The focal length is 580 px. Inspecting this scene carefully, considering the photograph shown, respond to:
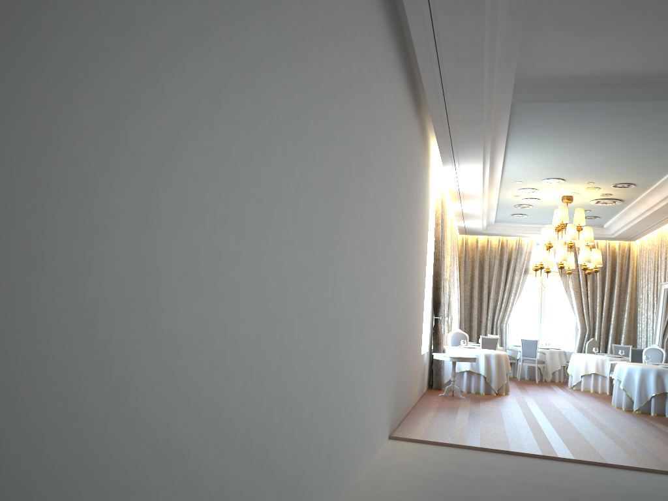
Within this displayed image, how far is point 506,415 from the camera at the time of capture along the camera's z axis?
8932 millimetres

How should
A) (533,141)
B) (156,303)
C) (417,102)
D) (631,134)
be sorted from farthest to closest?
1. (533,141)
2. (631,134)
3. (417,102)
4. (156,303)

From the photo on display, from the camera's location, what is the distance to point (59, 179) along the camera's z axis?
1365mm

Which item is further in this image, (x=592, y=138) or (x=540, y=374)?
(x=540, y=374)

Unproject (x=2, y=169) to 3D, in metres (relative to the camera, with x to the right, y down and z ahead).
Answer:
(-0.69, -0.17, 1.20)

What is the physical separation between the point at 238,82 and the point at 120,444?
4.61 ft

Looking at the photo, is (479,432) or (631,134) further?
(631,134)

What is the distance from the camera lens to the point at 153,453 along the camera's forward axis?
182 cm

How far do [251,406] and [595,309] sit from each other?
16.3 metres

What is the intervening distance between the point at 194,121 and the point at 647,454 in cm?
699

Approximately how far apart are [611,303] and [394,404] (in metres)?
12.1

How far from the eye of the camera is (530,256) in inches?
687

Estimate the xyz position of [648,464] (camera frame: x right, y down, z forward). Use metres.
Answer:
(3.40, 2.32, 6.26)

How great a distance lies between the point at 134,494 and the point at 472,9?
183 inches

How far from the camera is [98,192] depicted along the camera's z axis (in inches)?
59.2

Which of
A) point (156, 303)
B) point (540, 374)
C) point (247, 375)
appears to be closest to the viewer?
point (156, 303)

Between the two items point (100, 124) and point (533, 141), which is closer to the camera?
point (100, 124)

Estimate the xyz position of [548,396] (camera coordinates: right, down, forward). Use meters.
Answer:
(4.38, 3.00, 11.83)

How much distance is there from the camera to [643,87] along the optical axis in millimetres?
7313

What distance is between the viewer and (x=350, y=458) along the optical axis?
15.5 ft

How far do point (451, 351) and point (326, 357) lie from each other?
8.41 m

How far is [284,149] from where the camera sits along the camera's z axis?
285 centimetres

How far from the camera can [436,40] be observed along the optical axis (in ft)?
18.3
